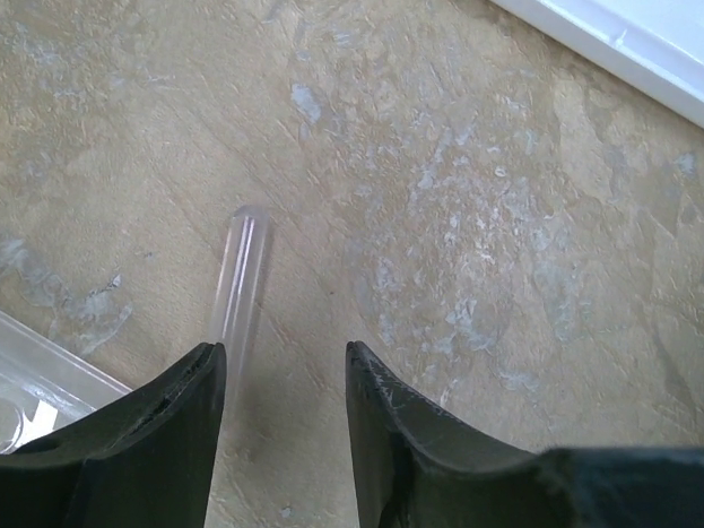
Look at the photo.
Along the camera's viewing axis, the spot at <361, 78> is eighteen centimetres out.
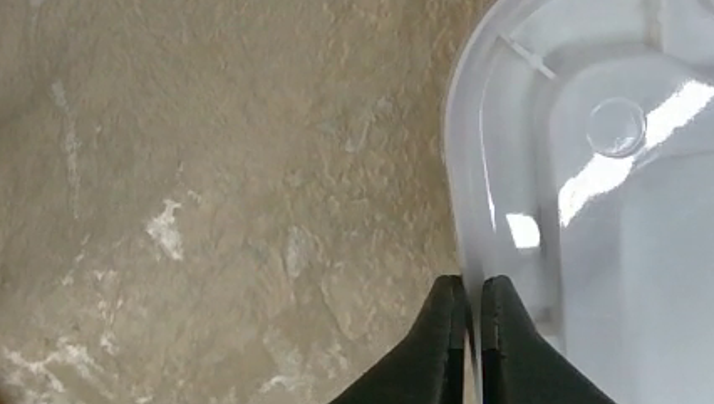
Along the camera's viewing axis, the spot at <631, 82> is fourteen centimetres out.
